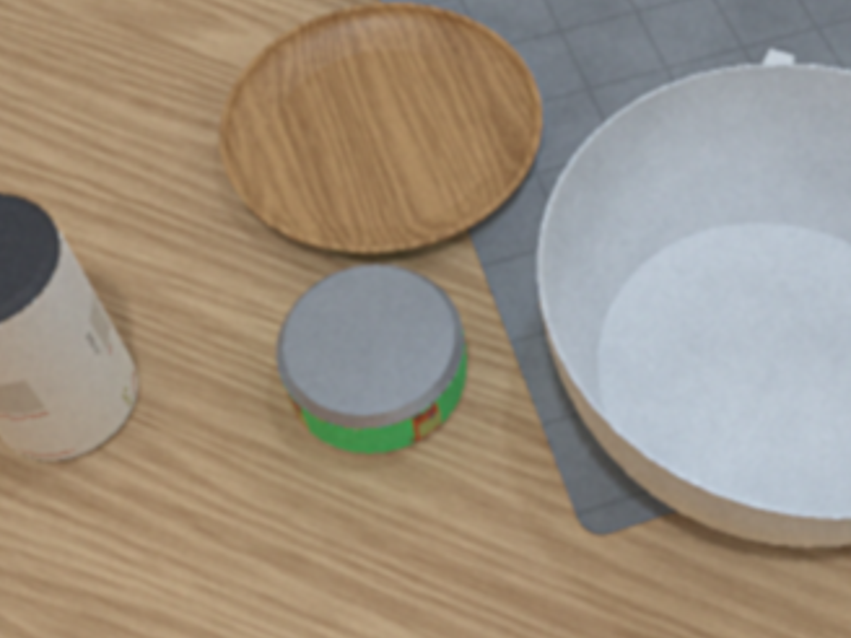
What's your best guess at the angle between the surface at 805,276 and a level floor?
0°
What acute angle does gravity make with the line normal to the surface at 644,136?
81°
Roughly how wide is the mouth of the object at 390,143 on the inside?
16 centimetres
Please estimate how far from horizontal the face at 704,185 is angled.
66°
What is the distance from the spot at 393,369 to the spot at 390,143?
15 centimetres
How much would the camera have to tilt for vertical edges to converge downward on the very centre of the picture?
31°
